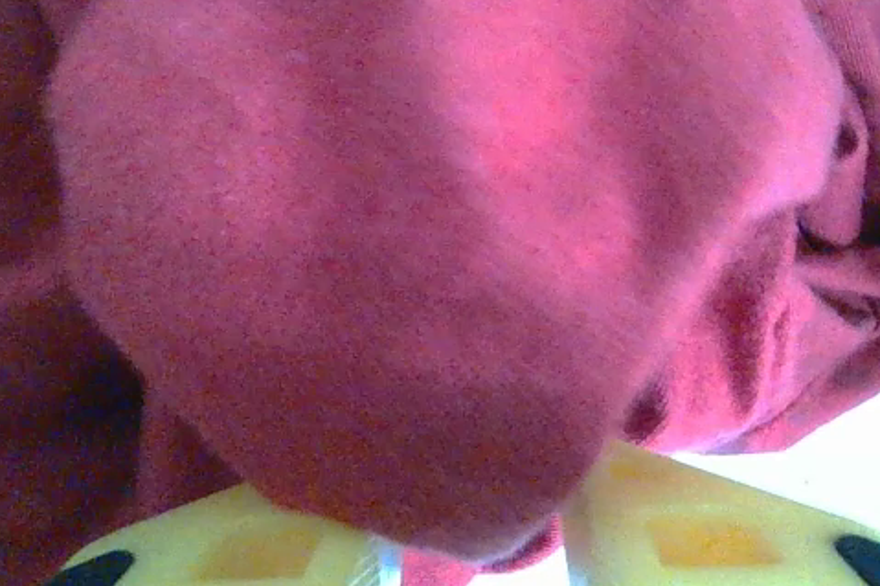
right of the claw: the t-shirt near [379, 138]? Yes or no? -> no
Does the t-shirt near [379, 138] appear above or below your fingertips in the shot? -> above
